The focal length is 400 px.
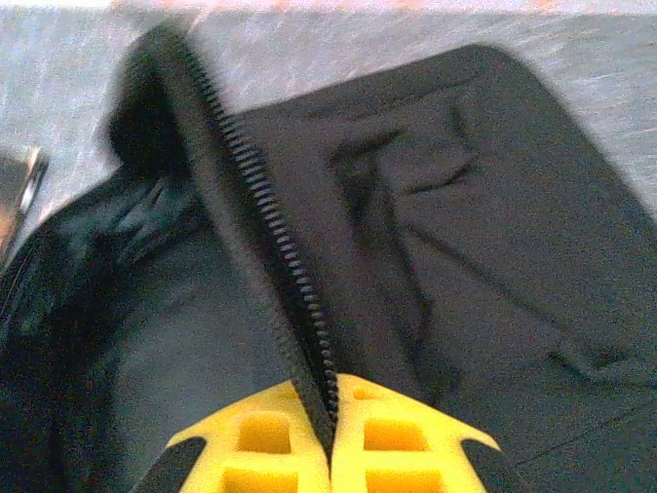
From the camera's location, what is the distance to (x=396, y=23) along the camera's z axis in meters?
0.437

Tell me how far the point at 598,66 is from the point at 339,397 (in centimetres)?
46.1

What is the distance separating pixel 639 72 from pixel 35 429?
578 millimetres

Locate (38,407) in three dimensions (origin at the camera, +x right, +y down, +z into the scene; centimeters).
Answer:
(-19.1, 10.6, 25.7)

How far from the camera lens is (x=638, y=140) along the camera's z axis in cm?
36.3

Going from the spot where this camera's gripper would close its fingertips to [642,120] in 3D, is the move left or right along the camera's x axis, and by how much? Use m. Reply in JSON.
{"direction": "right", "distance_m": 0.287}

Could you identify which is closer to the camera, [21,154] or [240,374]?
[240,374]

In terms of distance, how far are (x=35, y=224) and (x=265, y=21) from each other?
1.078 feet

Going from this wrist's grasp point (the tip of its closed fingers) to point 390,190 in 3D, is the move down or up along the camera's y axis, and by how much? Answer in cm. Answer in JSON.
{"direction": "up", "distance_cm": 7.9}

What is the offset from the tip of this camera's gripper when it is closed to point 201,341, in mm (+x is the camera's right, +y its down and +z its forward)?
(-98, 39, 207)

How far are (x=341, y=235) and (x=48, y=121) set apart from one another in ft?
1.217

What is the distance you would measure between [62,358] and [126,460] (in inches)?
3.29

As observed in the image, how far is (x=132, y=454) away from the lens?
26.5 centimetres

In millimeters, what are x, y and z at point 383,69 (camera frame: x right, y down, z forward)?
(52, -179, 412)

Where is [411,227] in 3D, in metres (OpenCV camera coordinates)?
(0.062, -0.012, 0.316)

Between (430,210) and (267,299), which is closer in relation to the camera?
(267,299)

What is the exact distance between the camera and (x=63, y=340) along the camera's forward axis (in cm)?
27.9

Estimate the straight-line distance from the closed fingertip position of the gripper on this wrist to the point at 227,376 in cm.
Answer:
22.1

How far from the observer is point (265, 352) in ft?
0.979

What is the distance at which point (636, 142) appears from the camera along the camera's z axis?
0.363 metres

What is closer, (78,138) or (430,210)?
(430,210)

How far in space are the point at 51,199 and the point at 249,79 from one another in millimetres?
239

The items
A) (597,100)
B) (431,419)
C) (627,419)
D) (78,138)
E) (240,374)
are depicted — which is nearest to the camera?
(431,419)

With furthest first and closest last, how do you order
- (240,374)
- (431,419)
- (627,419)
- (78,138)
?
(78,138) > (240,374) > (627,419) > (431,419)

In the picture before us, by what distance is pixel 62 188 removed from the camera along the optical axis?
40.9cm

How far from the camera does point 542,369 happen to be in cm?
25.6

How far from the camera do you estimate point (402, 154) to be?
1.166 feet
